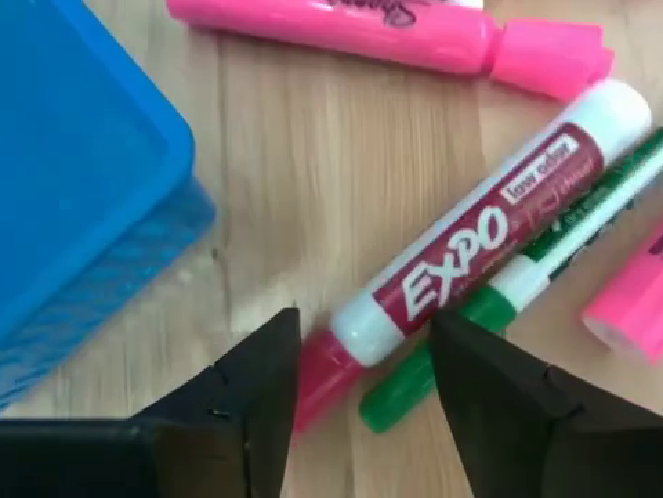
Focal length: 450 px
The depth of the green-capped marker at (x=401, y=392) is 4.4 inches.
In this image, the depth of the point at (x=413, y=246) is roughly 4.4 inches.
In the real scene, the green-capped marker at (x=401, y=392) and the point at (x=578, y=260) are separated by 2.3 inches, point to point.
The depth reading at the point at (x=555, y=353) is 4.6 inches.
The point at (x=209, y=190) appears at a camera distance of 5.3 inches.
